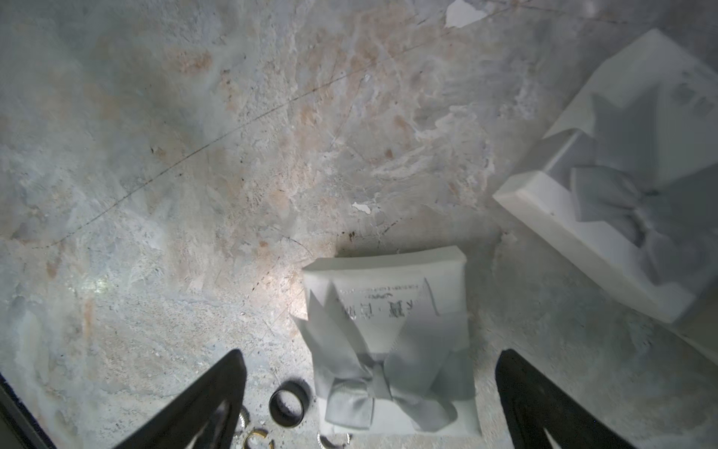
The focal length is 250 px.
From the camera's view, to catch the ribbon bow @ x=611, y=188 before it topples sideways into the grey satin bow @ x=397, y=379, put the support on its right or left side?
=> left
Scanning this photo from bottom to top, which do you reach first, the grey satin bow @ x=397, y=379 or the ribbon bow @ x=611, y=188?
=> the grey satin bow
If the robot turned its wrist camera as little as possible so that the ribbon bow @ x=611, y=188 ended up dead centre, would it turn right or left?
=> right
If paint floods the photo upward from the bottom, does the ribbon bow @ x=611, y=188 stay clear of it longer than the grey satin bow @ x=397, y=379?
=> yes
